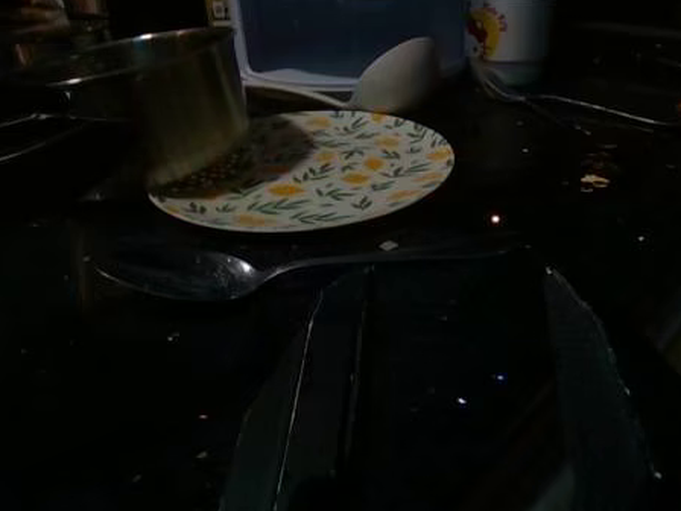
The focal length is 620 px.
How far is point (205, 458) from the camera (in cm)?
18.8
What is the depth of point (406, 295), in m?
0.264
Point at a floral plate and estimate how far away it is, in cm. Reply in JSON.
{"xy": [327, 168], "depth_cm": 39.3}
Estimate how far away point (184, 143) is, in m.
0.352
